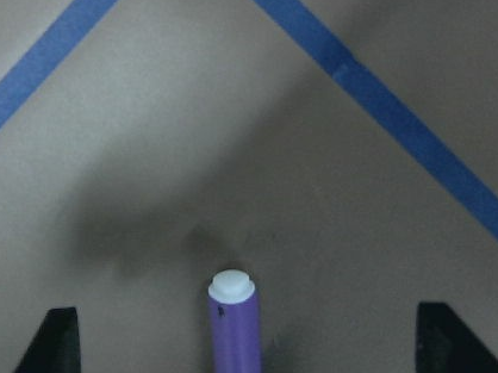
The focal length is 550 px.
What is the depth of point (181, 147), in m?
0.180
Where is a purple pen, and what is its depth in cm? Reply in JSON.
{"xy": [235, 336], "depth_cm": 17.7}
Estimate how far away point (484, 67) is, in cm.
17.6
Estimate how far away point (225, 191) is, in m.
0.182
